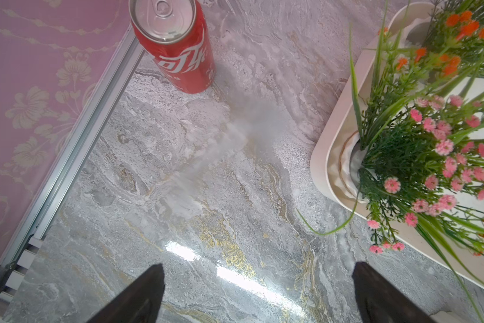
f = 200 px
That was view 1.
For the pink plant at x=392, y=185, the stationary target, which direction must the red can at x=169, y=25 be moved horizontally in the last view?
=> Right
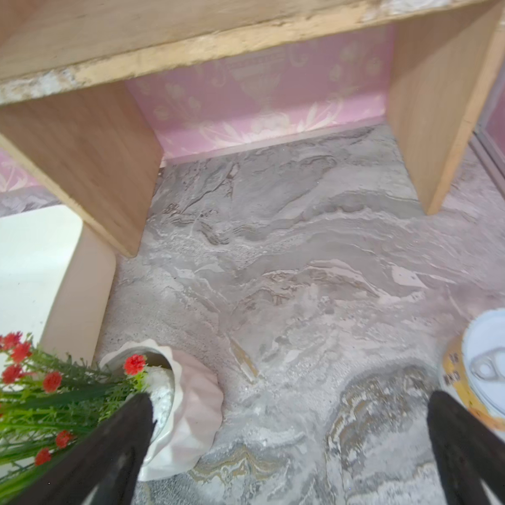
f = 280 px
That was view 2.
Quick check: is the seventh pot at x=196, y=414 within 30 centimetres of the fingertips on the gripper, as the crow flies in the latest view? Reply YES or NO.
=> YES
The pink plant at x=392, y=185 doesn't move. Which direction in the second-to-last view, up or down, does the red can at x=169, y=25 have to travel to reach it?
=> Down
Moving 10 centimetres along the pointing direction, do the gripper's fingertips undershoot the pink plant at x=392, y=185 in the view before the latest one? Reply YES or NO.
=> NO
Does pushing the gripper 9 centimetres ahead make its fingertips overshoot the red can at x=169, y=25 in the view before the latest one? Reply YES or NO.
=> NO
